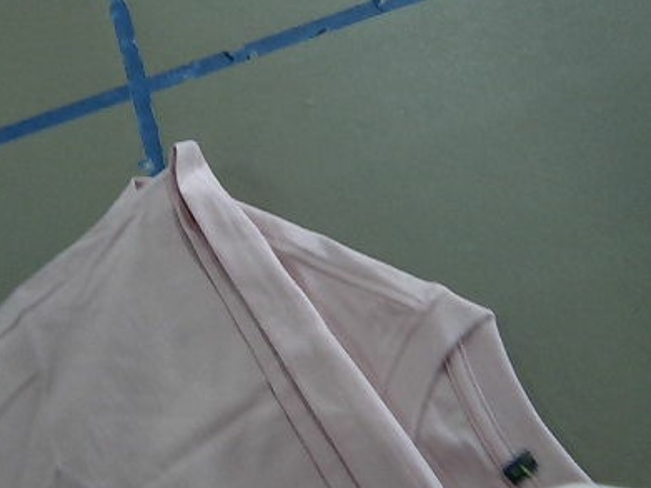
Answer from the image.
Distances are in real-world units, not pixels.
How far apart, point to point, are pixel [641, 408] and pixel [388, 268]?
Pixel [641, 408] and pixel [388, 268] are 11.2 centimetres apart.

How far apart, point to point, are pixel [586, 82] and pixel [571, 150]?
Pixel [586, 82] and pixel [571, 150] are 3.7 centimetres apart.

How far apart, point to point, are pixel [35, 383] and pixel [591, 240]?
Pixel [35, 383] and pixel [591, 240] are 24.6 centimetres apart.

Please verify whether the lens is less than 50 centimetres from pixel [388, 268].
yes

